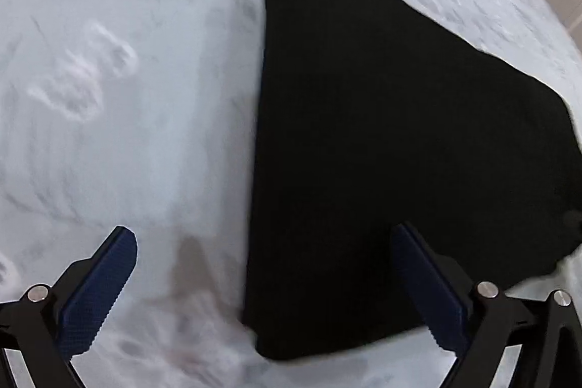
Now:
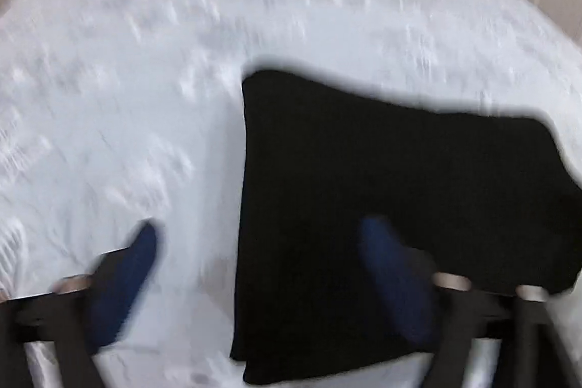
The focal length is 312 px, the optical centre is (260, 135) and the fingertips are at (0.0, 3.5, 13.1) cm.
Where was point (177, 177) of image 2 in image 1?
[117, 71]
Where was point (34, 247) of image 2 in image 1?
out of view
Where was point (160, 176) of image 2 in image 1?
[94, 70]
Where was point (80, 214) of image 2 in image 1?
out of view
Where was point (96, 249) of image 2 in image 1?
[9, 164]
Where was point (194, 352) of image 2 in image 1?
[124, 314]
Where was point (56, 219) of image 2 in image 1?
out of view
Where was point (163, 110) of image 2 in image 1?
out of view
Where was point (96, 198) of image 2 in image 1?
[17, 97]
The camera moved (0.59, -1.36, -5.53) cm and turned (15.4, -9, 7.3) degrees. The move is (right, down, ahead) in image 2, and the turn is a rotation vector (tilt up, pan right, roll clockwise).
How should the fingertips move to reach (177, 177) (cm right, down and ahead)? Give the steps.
In image 1: (117, 71)
Lens distortion: too large to triangulate
Estimated depth ≈ 25.5 cm
Right of the camera ≈ -7.0 cm
Down from the camera ≈ 3.6 cm
From the fingertips = (right, down, depth) − fingertips = (-7.0, 3.6, 25.5) − (0.0, 3.5, 13.1) = (-7.0, 0.1, 12.4) cm
Would closing now pinch that exact spot? no
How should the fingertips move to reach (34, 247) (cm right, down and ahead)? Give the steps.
In image 1: out of view, so can't triangulate
Estimated depth ≈ 19.8 cm
Right of the camera ≈ -19.0 cm
Down from the camera ≈ 9.4 cm
From the fingertips = (right, down, depth) − fingertips = (-19.0, 9.4, 19.8) − (0.0, 3.5, 13.1) = (-19.0, 5.9, 6.7) cm
Would closing now pinch that exact spot? no
